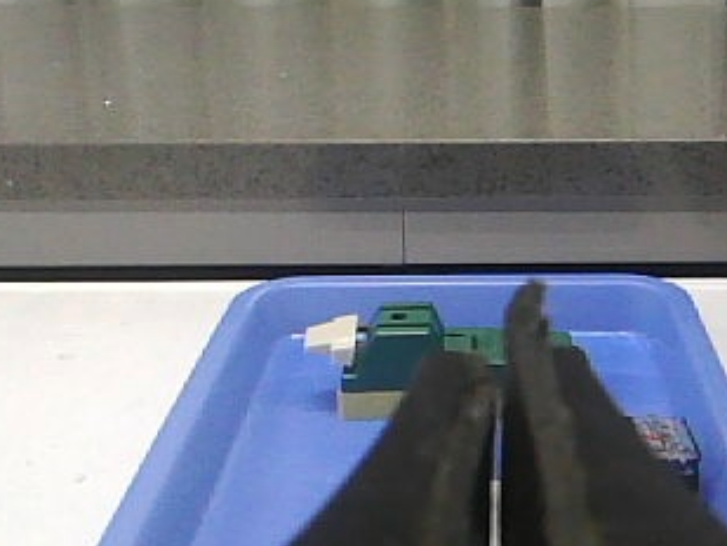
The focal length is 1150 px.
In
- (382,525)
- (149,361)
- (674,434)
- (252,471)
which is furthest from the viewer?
(149,361)

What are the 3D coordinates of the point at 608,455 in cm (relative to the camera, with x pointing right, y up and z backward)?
(1.9, -1.4, -9.1)

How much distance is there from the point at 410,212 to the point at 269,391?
18.9 cm

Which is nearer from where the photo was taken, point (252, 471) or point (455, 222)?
point (252, 471)

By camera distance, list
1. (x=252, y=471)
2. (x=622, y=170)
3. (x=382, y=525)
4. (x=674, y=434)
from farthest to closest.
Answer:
(x=622, y=170) > (x=252, y=471) > (x=674, y=434) > (x=382, y=525)

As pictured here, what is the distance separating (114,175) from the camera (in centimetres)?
77.1

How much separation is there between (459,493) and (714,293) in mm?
671

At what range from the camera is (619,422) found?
97mm

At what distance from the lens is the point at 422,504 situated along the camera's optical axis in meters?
0.09

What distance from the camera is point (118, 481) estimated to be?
563 mm

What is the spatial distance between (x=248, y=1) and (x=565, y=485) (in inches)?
51.56

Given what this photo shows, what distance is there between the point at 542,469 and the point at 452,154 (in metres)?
0.66

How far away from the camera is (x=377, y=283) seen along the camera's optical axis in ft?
2.27

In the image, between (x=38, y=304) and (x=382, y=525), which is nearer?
(x=382, y=525)

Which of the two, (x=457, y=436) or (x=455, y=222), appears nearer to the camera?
(x=457, y=436)

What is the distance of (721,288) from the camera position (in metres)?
0.73

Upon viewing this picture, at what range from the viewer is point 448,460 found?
9.4cm

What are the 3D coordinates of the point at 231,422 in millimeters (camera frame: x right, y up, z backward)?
(-63, -71, -582)

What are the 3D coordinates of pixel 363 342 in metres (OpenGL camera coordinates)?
(0.000, -0.034, -0.586)

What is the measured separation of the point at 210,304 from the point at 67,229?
0.394 feet

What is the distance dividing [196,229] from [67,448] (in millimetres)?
224

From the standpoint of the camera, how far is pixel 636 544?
0.08 meters

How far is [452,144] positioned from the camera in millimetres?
740
